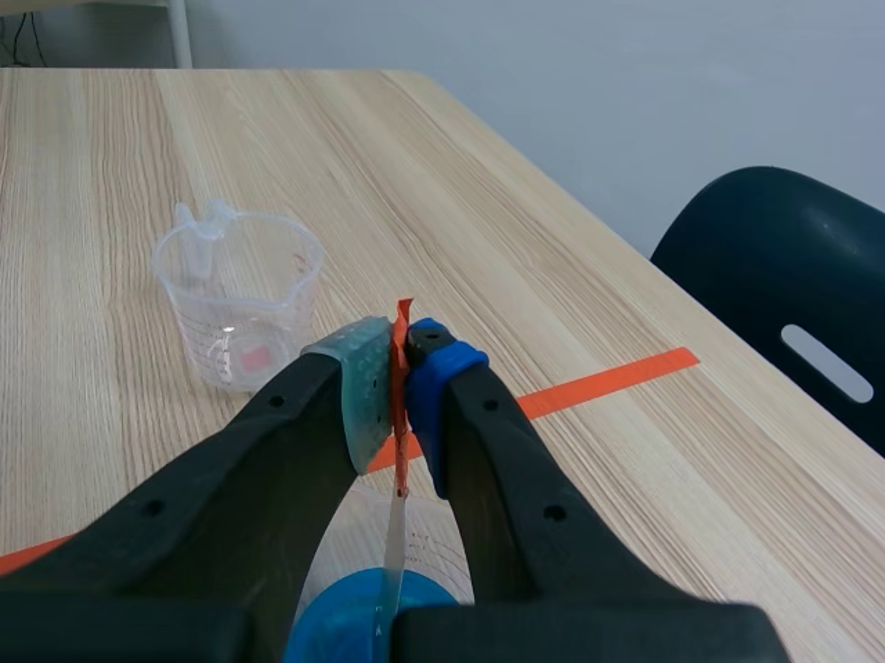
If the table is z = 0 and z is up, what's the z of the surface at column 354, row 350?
around 21 cm
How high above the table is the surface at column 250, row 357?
around 4 cm
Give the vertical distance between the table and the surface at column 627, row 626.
around 24 cm
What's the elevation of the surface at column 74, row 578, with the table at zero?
around 22 cm
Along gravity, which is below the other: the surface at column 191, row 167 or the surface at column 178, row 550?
the surface at column 191, row 167
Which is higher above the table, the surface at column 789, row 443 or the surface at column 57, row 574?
the surface at column 57, row 574
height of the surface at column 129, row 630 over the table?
around 23 cm
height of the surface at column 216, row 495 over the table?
around 22 cm
